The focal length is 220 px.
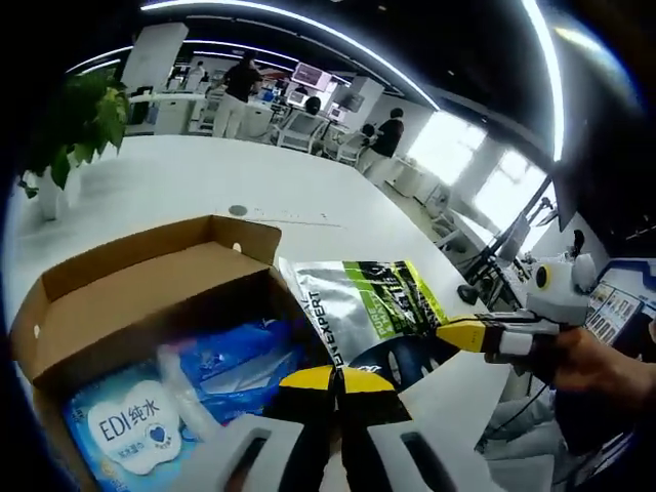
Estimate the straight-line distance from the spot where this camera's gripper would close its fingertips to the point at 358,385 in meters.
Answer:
0.039

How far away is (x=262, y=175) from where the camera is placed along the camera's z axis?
21.90 inches

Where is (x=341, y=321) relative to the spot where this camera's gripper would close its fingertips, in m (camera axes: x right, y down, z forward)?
(0.005, -0.016, 0.009)

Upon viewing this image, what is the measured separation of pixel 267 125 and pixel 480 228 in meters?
2.985

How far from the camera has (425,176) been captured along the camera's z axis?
4106mm

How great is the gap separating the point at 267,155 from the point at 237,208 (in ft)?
1.405

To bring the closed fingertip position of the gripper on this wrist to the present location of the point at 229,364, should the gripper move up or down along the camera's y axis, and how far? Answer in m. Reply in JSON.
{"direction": "down", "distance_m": 0.023}

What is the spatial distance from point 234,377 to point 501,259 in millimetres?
986

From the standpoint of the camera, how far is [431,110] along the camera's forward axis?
12.189ft

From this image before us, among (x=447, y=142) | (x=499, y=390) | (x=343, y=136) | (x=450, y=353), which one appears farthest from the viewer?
(x=447, y=142)

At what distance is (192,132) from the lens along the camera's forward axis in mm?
2052

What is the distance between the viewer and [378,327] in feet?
0.486

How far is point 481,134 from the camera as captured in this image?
303.7 centimetres

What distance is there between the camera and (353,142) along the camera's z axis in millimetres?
2613

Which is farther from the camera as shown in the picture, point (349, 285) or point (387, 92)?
point (387, 92)

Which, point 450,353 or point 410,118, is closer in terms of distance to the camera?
point 450,353

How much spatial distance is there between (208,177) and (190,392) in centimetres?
50.0

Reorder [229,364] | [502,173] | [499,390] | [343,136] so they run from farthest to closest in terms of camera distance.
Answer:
[502,173] > [343,136] > [499,390] > [229,364]

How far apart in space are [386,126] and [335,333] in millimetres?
3186

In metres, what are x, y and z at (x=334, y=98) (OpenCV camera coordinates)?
(-0.054, -2.612, 2.601)

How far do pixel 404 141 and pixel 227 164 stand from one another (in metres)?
5.034

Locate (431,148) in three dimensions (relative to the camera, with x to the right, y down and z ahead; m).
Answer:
(2.063, -2.646, 3.946)

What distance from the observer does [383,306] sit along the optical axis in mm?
159

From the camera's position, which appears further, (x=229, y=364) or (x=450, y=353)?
(x=450, y=353)

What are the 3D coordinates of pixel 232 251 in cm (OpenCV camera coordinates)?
(-13.0, -1.9, 24.2)

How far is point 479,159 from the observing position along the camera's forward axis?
3226 millimetres

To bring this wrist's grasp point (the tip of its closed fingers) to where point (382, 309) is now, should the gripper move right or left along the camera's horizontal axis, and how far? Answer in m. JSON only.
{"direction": "right", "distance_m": 0.036}
